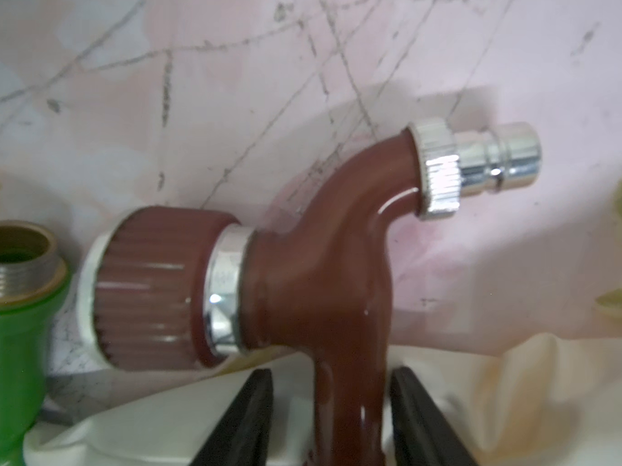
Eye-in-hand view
(1) Give the vertical distance between the gripper's pointing direction and the brown tap in the hand-mounted camera view.
Solution: up: 1.6 inches
(2) Camera view: the brown tap left or right of the gripper?
Solution: left
